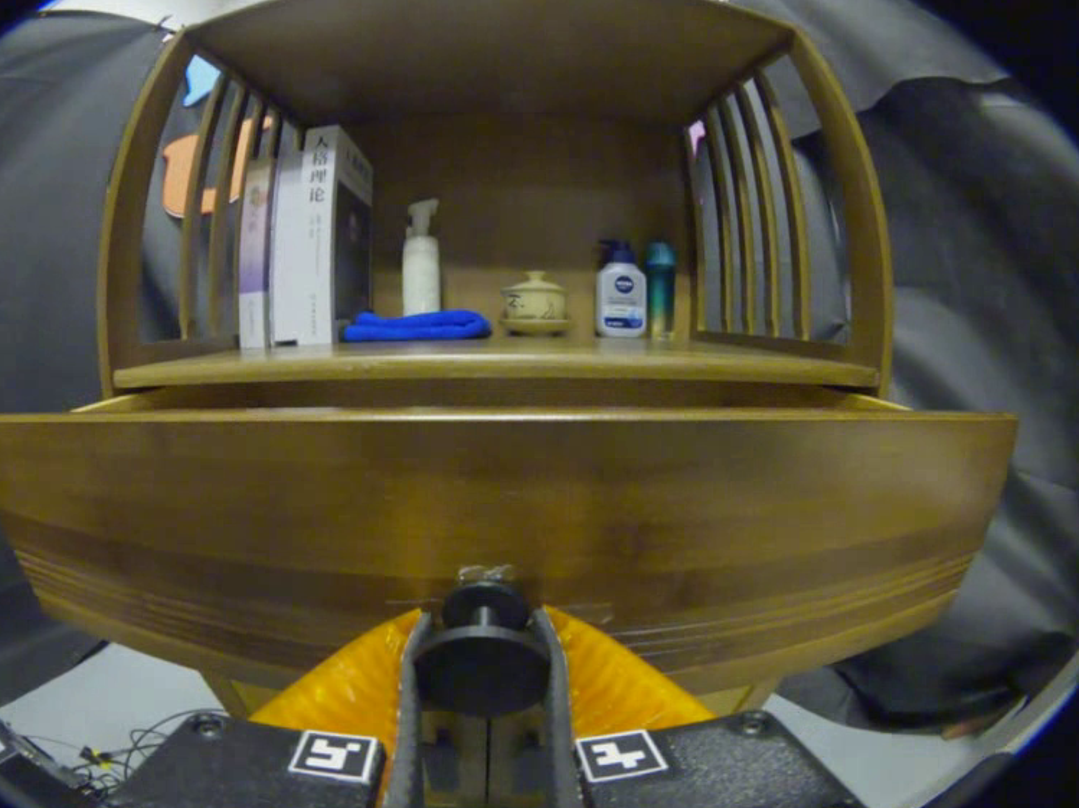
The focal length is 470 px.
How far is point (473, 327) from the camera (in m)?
0.438
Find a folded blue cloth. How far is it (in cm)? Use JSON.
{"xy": [417, 326], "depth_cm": 43.9}
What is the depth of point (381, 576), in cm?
14.3
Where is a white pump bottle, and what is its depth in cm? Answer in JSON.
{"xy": [421, 258], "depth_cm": 51.2}
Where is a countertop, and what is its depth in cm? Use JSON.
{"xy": [778, 363], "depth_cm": 25.8}
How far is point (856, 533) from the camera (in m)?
0.142
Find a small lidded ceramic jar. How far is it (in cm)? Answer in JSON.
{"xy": [533, 303], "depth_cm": 49.6}
